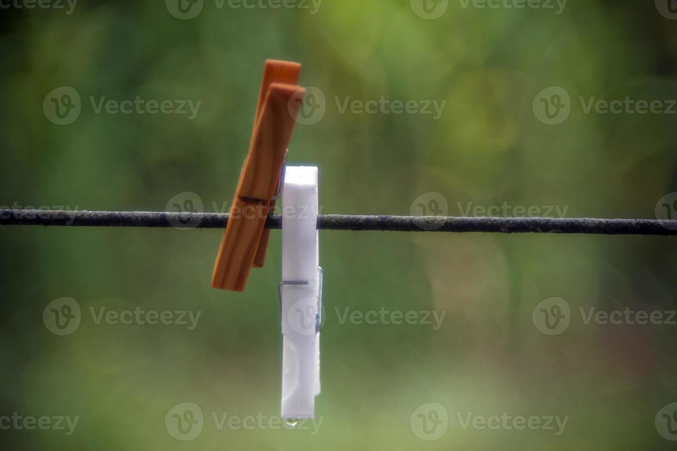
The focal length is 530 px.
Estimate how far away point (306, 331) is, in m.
0.162
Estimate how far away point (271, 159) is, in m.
0.146
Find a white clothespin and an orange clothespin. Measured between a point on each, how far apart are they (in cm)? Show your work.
White clothespin: pixel (300, 294), depth ≈ 16.2 cm
Orange clothespin: pixel (259, 178), depth ≈ 14.8 cm
Gap across the image ≈ 3.6 cm
Depth gap = 16.2 - 14.8 = 1.4 cm
Straight-line distance = sqrt(gap across the image^2 + depth gap^2) = sqrt(3.6^2 + 1.4^2) = 3.9 cm
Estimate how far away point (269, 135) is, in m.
0.144
